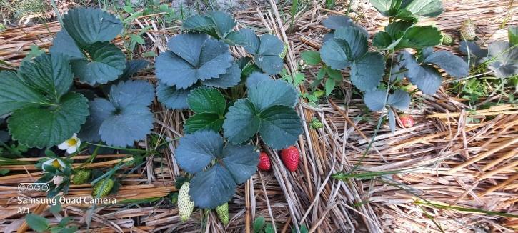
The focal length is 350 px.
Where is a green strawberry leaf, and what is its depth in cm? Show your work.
Pixel: (218, 173)
Endpoints: (178, 146), (242, 182)
Span in the image = √((242 - 178)² + (182 - 146)²) = 73 px
Actual span ≈ 7.9 cm
Distance from the camera = focal length · actual span / span in the image = 350 · 7.9 / 73 = 37.9 cm
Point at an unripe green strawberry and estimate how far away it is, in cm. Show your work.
Pixel: (184, 202)
Endpoints: (184, 183), (184, 221)
Span in the image = 221 - 183 = 38 px
Actual span ≈ 4.0 cm
Distance from the camera = focal length · actual span / span in the image = 350 · 4.0 / 38 = 36.8 cm
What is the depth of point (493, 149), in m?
0.451
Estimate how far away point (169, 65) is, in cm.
41.6
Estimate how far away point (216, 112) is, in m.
0.409
